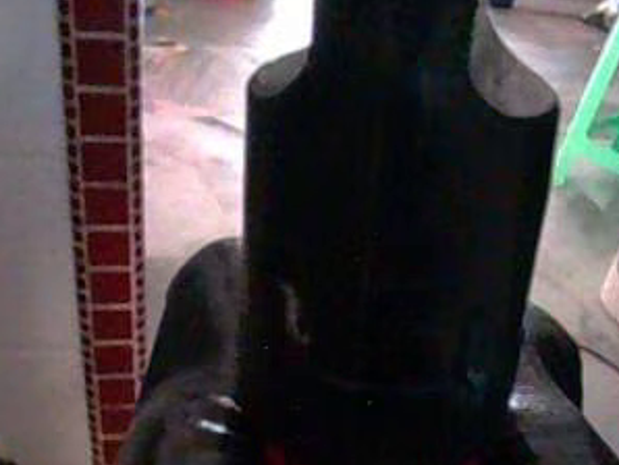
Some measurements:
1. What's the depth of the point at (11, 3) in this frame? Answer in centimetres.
Its depth is about 76.4 centimetres.
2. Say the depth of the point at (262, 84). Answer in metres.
0.067 metres from the camera.
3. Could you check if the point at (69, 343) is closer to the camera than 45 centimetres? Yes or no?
No
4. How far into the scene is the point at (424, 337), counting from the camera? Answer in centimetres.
6.3 centimetres or so.
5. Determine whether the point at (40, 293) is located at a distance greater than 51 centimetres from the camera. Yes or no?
Yes
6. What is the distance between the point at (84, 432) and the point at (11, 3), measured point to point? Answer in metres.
Straight line: 0.504 metres.
